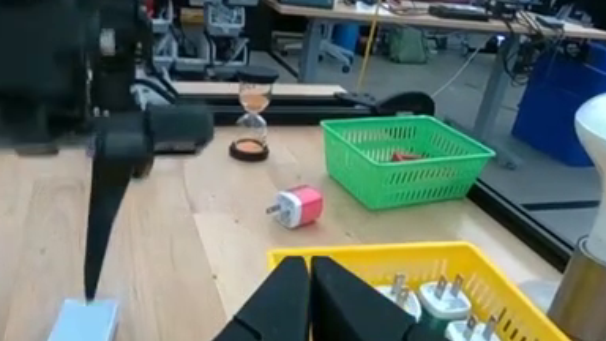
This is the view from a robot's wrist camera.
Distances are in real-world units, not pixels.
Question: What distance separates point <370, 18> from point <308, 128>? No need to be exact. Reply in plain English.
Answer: The actual distance between point <370, 18> and point <308, 128> is close to 62 in.

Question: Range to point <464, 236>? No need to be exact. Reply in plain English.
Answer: Point <464, 236> appears at a camera distance of 19 in.

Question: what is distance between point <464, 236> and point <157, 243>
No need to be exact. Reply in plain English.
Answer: Point <464, 236> and point <157, 243> are 11 in apart.

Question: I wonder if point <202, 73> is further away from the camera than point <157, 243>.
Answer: Yes.

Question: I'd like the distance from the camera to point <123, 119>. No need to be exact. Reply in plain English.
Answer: The camera is separated from point <123, 119> by 10 in.

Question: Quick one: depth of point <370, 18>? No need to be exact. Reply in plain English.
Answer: From where the picture was taken, point <370, 18> is about 84 in away.

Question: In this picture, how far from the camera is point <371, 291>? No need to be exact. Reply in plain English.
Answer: The estimated depth of point <371, 291> from the camera is 3 in.

